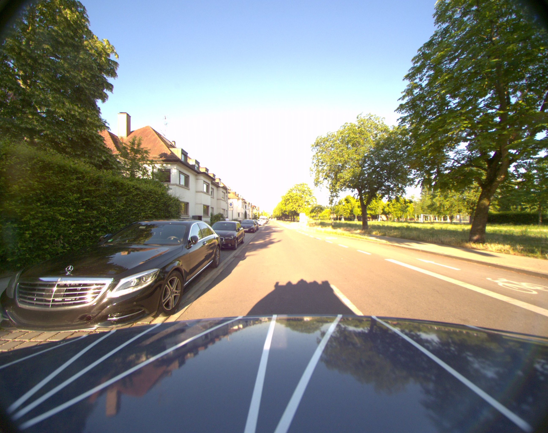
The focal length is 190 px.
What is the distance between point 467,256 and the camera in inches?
277

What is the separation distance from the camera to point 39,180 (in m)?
4.69

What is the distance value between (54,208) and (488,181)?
1556 cm

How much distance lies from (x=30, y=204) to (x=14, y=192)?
43 cm

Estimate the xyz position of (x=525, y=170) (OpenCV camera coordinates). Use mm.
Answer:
(11383, -2199, 8751)

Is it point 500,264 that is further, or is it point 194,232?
point 500,264

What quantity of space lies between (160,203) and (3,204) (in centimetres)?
571

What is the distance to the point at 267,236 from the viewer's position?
1745 cm

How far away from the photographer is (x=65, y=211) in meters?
5.38

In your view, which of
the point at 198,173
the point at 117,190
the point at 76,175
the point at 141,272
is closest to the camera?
the point at 141,272

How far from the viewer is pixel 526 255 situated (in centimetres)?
661

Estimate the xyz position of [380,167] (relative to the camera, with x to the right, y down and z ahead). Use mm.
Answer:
(9135, -4468, 16732)

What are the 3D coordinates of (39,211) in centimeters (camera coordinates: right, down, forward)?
(-592, -17, 485)

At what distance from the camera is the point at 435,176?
31.0ft

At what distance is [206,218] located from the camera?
81.6ft

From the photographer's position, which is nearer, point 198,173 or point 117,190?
point 117,190

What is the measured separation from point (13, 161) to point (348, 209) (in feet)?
271

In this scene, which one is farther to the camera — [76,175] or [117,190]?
[117,190]

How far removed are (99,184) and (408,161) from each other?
57.8 ft

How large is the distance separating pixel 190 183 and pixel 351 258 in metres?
19.7

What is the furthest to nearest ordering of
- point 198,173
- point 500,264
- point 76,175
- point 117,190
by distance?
1. point 198,173
2. point 117,190
3. point 500,264
4. point 76,175

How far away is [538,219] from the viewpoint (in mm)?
28572

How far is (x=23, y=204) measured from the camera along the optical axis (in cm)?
448
